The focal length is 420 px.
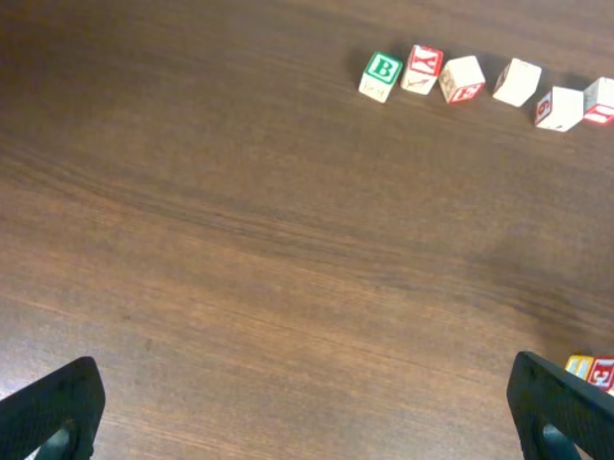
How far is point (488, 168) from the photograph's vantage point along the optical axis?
41.2cm

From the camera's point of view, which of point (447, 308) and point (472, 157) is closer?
point (447, 308)

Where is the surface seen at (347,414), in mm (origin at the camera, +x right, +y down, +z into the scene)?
(34, 157, 350)

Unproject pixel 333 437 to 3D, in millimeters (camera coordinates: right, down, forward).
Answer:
(22, 174, 346)

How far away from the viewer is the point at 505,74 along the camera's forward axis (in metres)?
0.411

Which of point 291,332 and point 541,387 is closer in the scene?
point 541,387

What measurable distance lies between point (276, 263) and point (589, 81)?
15.33 inches

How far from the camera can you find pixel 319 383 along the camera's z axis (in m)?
0.355

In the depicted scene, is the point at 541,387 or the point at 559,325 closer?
the point at 541,387

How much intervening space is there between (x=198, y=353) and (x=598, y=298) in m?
0.370

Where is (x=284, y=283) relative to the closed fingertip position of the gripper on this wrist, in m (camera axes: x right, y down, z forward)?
(-0.020, 0.014, 0.281)

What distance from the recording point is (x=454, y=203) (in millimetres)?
401

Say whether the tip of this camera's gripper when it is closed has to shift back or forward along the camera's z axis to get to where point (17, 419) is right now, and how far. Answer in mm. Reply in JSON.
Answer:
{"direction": "back", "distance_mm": 27}

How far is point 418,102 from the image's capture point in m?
0.427

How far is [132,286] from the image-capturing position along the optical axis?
369 millimetres

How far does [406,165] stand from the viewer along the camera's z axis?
16.12 inches

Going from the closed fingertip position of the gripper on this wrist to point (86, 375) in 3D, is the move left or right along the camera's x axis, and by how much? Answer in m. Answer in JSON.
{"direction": "left", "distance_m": 0.047}

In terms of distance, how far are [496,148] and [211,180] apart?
28.6 centimetres

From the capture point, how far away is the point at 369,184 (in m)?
0.403

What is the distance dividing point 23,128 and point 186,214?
184 millimetres

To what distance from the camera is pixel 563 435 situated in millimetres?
78

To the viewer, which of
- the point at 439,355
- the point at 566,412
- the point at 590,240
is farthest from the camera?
the point at 590,240

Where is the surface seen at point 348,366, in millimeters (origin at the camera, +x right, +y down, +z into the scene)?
(36, 118, 360)

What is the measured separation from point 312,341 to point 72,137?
0.988 ft

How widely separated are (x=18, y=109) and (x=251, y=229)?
0.858ft

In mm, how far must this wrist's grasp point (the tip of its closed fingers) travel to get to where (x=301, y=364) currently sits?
276

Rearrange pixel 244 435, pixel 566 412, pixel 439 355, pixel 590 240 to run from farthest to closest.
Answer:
1. pixel 590 240
2. pixel 439 355
3. pixel 244 435
4. pixel 566 412
